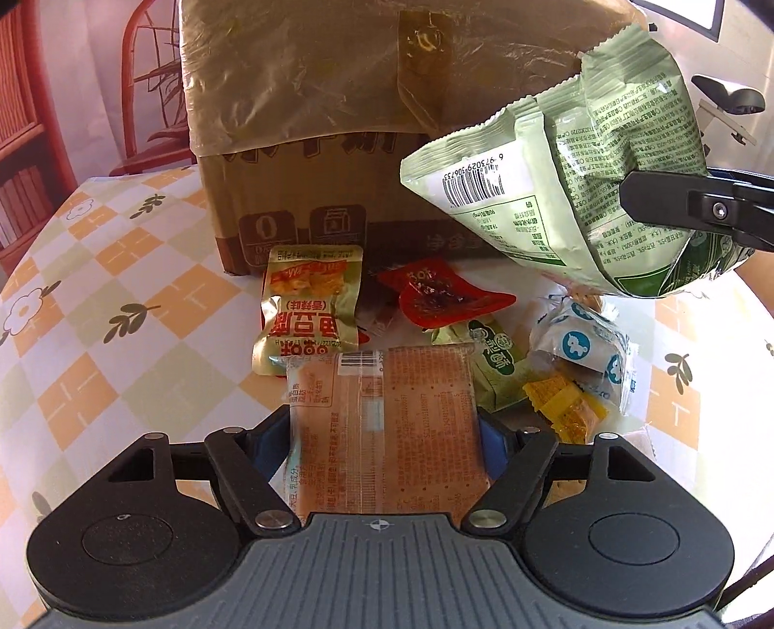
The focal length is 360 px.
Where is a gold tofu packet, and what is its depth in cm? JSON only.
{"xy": [309, 309], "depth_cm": 19.1}
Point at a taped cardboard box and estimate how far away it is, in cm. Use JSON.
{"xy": [338, 121], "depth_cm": 16.7}
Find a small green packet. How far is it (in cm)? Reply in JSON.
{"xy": [493, 358], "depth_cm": 19.2}
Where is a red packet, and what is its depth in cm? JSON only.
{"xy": [435, 300], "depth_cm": 21.1}
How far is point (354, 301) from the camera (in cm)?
19.7
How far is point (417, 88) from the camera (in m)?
0.159
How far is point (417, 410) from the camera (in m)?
0.124
